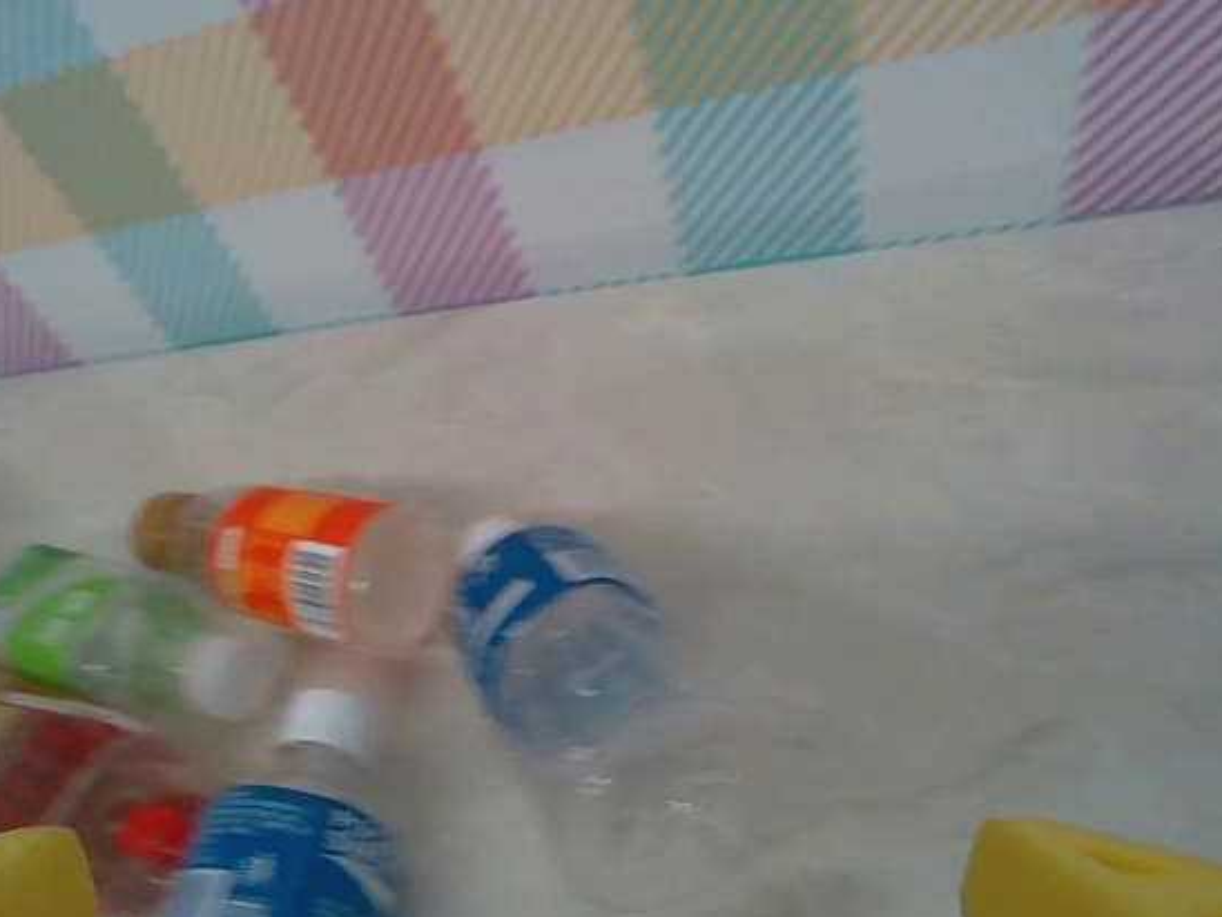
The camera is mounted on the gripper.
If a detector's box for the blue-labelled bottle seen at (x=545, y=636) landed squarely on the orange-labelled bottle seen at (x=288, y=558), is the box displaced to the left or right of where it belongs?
left
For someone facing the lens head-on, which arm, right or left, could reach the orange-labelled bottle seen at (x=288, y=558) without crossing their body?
right
